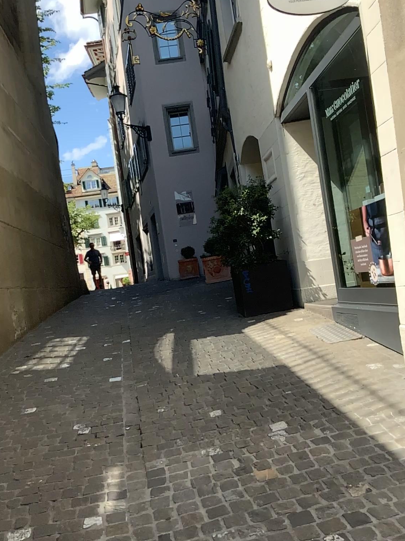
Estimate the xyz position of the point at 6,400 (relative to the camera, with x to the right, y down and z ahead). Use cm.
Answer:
(-155, 103, 463)

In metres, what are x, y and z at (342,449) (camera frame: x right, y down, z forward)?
(0.73, 0.92, 2.97)

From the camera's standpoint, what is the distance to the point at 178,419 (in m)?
3.81

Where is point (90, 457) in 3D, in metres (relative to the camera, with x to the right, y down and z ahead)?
(-0.65, 1.08, 3.39)

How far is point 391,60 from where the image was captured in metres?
3.45

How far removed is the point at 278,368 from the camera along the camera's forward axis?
447 cm

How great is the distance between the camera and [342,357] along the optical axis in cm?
451

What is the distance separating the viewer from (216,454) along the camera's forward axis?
3175 mm

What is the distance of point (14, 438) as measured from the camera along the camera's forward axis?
3.81 meters

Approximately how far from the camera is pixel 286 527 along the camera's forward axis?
2.39 meters

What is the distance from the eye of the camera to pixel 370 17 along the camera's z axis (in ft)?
12.4

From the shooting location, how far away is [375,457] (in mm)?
2842

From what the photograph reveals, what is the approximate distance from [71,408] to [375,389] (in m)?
2.17

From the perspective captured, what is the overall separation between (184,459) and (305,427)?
0.72m
